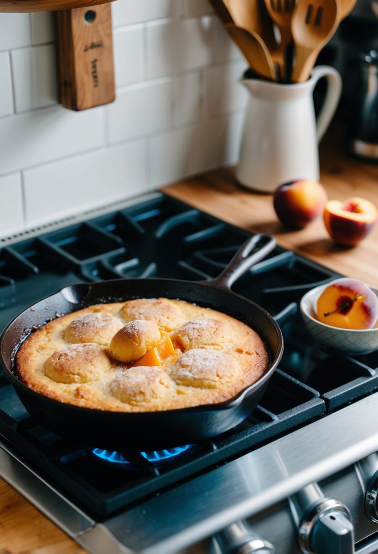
approx. length of the golden brown biscuit topping near (x=137, y=356) = 25 cm
point-to-point distance the golden brown biscuit topping near (x=137, y=356)–the small ceramic bowl near (x=336, y=333) = 24 cm
est. length of the white ceramic pitcher = 20 cm
the wooden spoon near (x=253, y=50) vs the golden brown biscuit topping near (x=137, y=356) nearer = the golden brown biscuit topping
